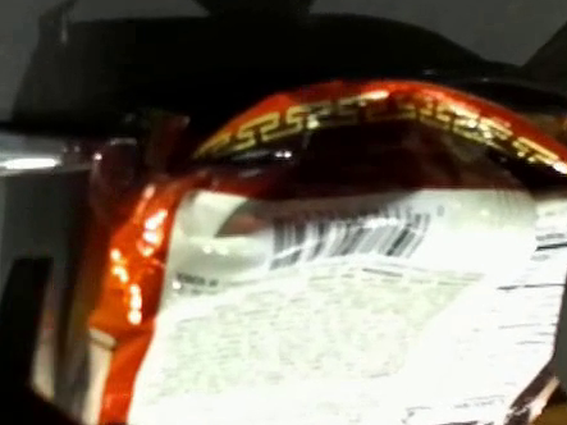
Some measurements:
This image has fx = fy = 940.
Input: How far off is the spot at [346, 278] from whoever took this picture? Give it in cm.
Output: 20.2 cm.
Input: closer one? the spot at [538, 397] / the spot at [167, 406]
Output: The spot at [167, 406].
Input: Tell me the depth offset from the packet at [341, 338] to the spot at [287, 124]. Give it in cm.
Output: -3.0 cm.
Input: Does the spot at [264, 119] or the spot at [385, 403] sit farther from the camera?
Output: The spot at [385, 403].
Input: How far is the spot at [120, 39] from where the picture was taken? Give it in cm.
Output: 19.1 cm.
